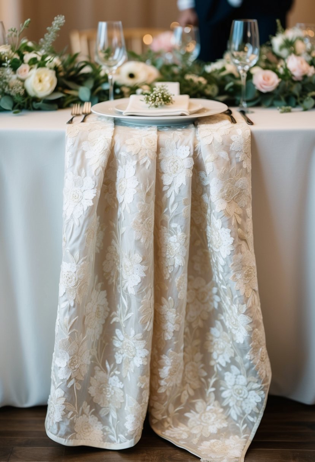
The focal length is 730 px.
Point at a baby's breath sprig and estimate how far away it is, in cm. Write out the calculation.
Location: (158, 97)
Edge pixels: (144, 100), (173, 94)
Apparent size = sqrt((173 - 144)**2 + (100 - 94)**2) = 30 px
Actual size ~ 6.6 cm
Distance = focal length * actual size / apparent size = 730 * 6.6 / 30 = 160.6 cm
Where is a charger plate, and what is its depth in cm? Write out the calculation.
Location: (160, 119)
Edge pixels: (92, 111), (227, 108)
Apparent size = sqrt((227 - 92)**2 + (111 - 108)**2) = 135 px
Actual size ~ 30.2 cm
Distance = focal length * actual size / apparent size = 730 * 30.2 / 135 = 163.3 cm
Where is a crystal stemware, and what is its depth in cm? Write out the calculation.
Location: (244, 51)
Edge pixels: (242, 109), (244, 19)
Apparent size = sqrt((244 - 242)**2 + (109 - 19)**2) = 90 px
Actual size ~ 21.8 cm
Distance = focal length * actual size / apparent size = 730 * 21.8 / 90 = 176.8 cm
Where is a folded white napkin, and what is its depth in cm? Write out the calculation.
Location: (161, 111)
Edge pixels: (126, 107), (188, 106)
Apparent size = sqrt((188 - 126)**2 + (107 - 106)**2) = 62 px
Actual size ~ 13.9 cm
Distance = focal length * actual size / apparent size = 730 * 13.9 / 62 = 163.7 cm
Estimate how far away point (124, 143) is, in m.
1.52
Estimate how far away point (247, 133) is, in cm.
155.8
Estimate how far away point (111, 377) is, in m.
1.66
